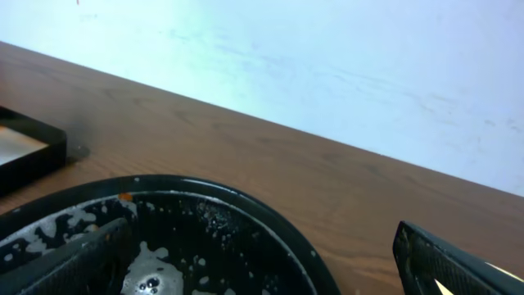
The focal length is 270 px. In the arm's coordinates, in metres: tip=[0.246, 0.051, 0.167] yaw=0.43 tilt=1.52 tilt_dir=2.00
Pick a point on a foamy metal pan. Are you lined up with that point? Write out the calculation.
Foamy metal pan: at (217, 246)
Spot straight below the gripper: below the image
Offset right in the image ≈ -0.026 m
Offset up in the image ≈ 0.143 m
Image right, in the arm's axes = (cos(yaw), sin(yaw)) = (cos(0.43), sin(0.43)) = (0.909, 0.417)
Image up, in the arm's axes = (-sin(yaw), cos(yaw)) = (-0.417, 0.909)
Move = offset right × image right + offset up × image up = -0.026 × (0.909, 0.417) + 0.143 × (-0.417, 0.909) = (-0.083, 0.119) m
Goal = tip + move = (0.246, 0.051) + (-0.083, 0.119) = (0.163, 0.170) m
Distance to move = √((-0.083)² + 0.119²) = 0.145 m
Lined up (within 0.02 m)? 0.145 ≥ 0.02, so no
